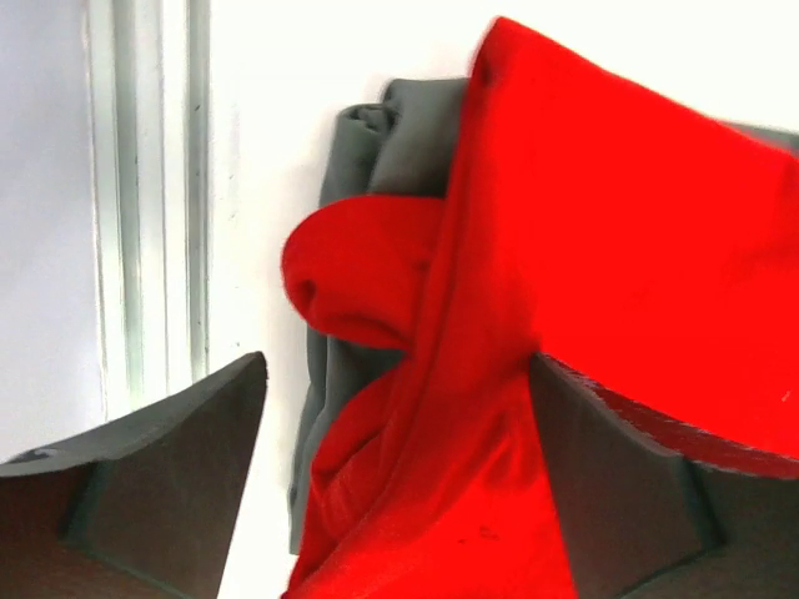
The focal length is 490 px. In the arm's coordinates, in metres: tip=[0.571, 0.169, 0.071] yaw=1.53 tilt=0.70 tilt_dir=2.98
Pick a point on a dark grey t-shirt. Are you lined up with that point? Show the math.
Dark grey t-shirt: at (406, 139)
Going straight down, the gripper lands at: (397, 363)
Error right in the image ≈ 0.003 m
Error up in the image ≈ 0.066 m
Image right, in the arm's axes = (cos(yaw), sin(yaw)) = (cos(1.53), sin(1.53)) = (0.041, 0.999)
Image up, in the arm's axes = (-sin(yaw), cos(yaw)) = (-0.999, 0.041)
Move = error right * image right + error up * image up = 0.003 * (0.041, 0.999) + 0.066 * (-0.999, 0.041) = (-0.066, 0.006) m
New position = tip + move = (0.571, 0.169) + (-0.066, 0.006) = (0.505, 0.175) m
Length of the move = sqrt((-0.066)^2 + 0.006^2) = 0.066 m
Lined up (within 0.02 m)? 0.066 >= 0.02, so no
